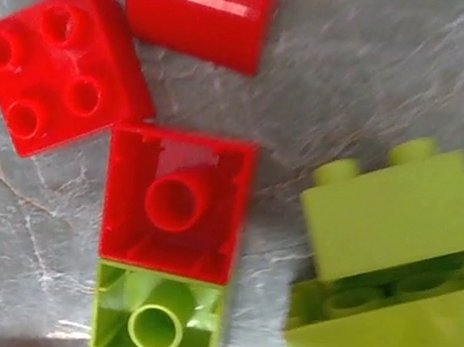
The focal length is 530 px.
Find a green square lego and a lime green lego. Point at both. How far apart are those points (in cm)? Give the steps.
Green square lego: pixel (156, 320), depth ≈ 13.5 cm
Lime green lego: pixel (413, 211), depth ≈ 10.1 cm
Offset in the image plane ≈ 5.9 cm
Depth offset = 13.5 − 10.1 = 3.4 cm
Straight-line distance = √(offset in the image plane² + depth offset²) = √(5.9² + 3.4²) = 6.8 cm
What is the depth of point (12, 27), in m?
0.12
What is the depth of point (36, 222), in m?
0.15
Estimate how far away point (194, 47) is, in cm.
12.3
